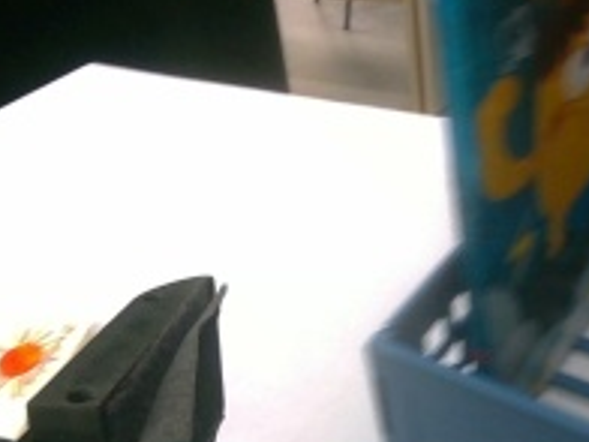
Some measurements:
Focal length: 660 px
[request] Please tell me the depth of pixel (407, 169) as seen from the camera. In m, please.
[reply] 0.415 m
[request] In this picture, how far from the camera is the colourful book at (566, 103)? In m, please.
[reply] 0.197 m
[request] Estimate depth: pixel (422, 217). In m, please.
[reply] 0.369 m
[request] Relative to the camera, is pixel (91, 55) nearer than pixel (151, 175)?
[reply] no
